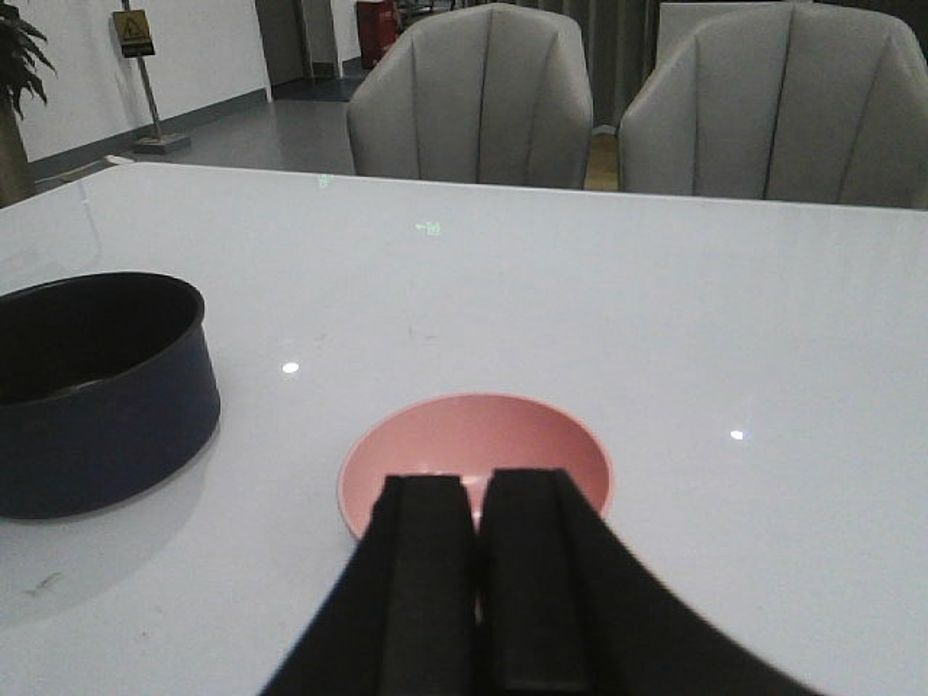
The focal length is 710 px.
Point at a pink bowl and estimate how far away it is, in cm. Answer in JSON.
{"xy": [469, 435], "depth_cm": 41.0}
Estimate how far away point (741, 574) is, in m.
0.36
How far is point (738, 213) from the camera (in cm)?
79.7
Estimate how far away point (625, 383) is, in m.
0.51
